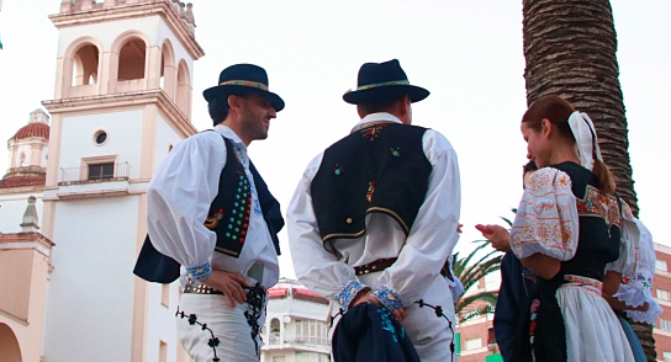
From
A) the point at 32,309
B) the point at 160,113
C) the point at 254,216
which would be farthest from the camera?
the point at 160,113

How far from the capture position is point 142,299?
4727 cm

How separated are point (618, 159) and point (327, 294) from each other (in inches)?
180

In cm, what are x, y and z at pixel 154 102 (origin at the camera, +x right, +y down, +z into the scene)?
(-890, -385, 5114)

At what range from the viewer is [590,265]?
5.05 m

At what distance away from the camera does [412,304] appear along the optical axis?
15.4 feet

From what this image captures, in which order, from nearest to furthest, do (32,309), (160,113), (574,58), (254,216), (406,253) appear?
(406,253), (254,216), (574,58), (32,309), (160,113)

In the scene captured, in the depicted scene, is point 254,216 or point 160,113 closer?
point 254,216

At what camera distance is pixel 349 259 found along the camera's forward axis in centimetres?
501

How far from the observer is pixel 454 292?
17.7 feet

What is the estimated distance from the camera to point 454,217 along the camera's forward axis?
188 inches

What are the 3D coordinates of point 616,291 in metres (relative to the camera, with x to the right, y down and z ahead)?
(1.40, 0.55, 5.47)

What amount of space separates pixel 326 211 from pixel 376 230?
0.89 ft

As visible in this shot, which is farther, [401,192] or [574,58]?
[574,58]

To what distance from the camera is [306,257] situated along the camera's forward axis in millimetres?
5030

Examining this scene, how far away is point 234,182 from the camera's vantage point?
17.7ft

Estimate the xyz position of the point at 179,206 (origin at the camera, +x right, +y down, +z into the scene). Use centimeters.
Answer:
(-75, 12, 502)

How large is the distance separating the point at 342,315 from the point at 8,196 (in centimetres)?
5270

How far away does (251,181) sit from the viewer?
18.2ft

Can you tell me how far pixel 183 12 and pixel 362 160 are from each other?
2091 inches

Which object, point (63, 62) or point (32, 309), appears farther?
point (63, 62)

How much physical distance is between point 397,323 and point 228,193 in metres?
1.29

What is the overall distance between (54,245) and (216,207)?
150 ft
